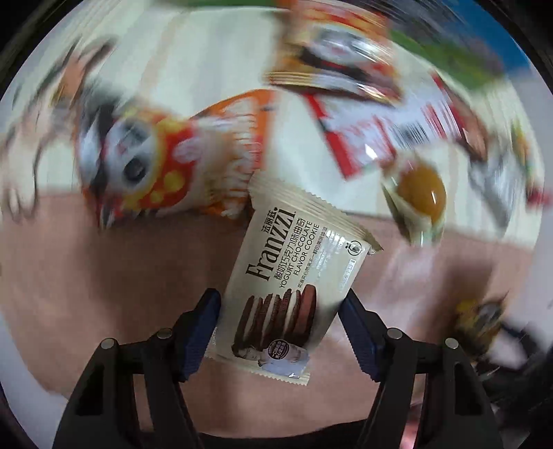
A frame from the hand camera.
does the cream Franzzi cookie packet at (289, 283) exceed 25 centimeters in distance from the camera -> no
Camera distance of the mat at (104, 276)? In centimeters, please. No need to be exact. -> 12 centimeters
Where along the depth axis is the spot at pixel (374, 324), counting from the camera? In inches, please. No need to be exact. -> 3 inches
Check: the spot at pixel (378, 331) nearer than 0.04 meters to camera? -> no
